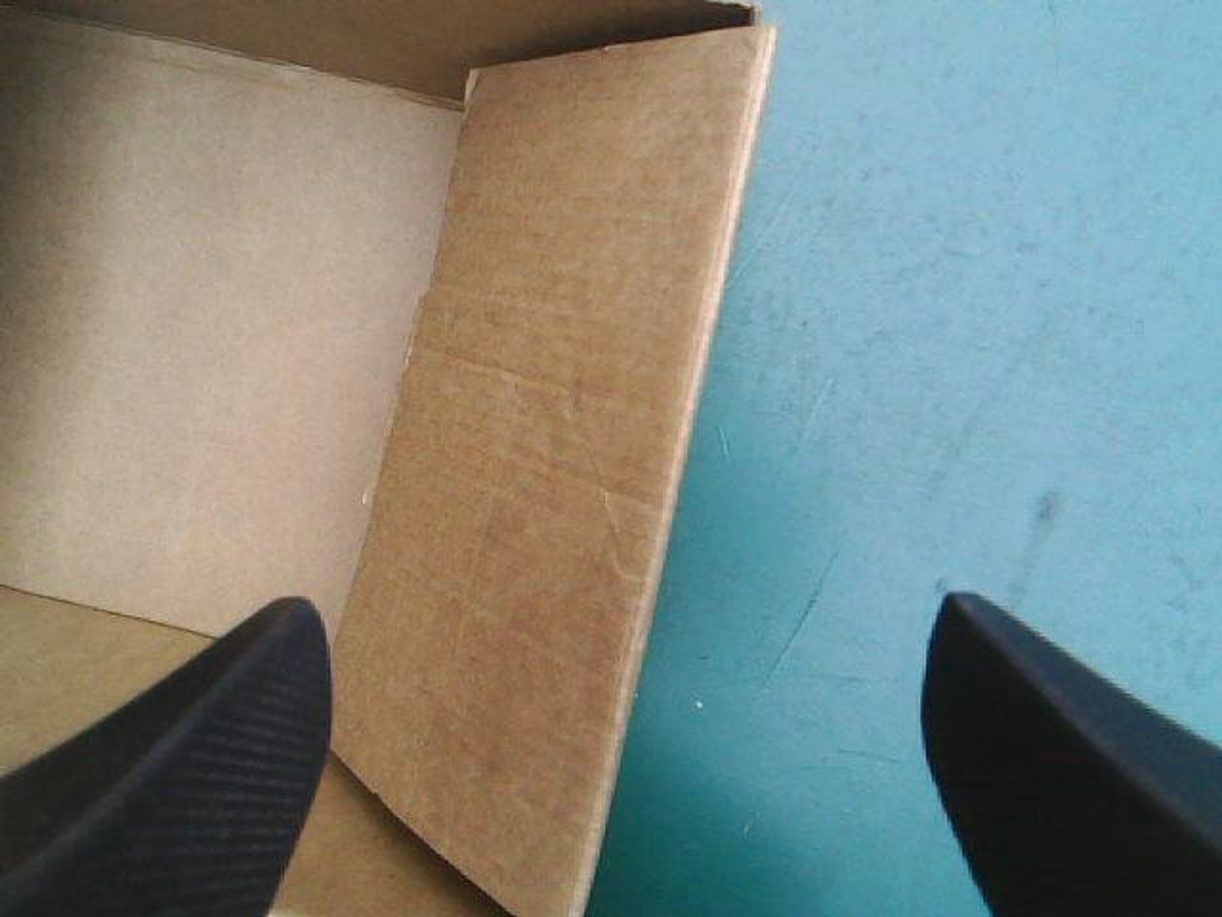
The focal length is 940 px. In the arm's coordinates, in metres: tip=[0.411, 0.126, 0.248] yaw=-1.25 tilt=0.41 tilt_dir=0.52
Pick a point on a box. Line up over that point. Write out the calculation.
Box: pixel (243, 425)
Going straight down, the gripper lands at: (634, 612)
Offset right in the image: about -0.127 m
Offset up in the image: about 0.033 m
Image right, in the arm's axes = (cos(yaw), sin(yaw)) = (cos(-1.25), sin(-1.25)) = (0.315, -0.949)
Image up, in the arm's axes = (-sin(yaw), cos(yaw)) = (0.949, 0.315)
Move = offset right * image right + offset up * image up = -0.127 * (0.315, -0.949) + 0.033 * (0.949, 0.315) = (-0.009, 0.131) m
Target = tip + move = (0.411, 0.126) + (-0.009, 0.131) = (0.402, 0.257) m
Distance to move = sqrt((-0.009)^2 + 0.131^2) = 0.131 m
Lined up before moving (within 0.02 m)? 0.131 >= 0.02, so no
